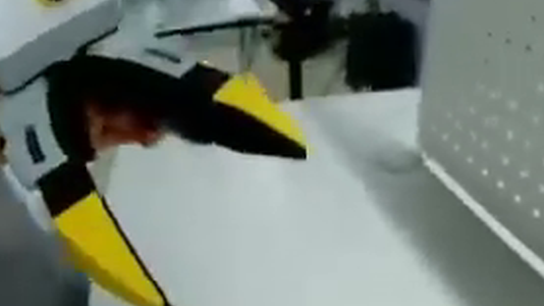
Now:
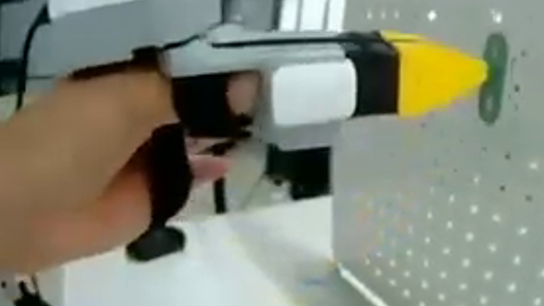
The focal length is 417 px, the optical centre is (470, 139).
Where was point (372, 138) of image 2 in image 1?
[477, 5]
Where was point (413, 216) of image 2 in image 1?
[520, 92]
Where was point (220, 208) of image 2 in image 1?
[296, 95]
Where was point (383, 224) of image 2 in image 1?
[482, 103]
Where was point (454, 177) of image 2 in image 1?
out of view
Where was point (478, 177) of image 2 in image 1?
out of view
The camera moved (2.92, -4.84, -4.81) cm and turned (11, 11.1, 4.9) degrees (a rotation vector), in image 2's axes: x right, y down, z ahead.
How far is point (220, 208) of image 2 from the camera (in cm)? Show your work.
In image 1: (296, 95)
Lens distortion: too large to triangulate
Depth ~ 91.9 cm
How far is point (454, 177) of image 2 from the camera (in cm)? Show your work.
In image 1: out of view, so can't triangulate
Depth ~ 35.7 cm
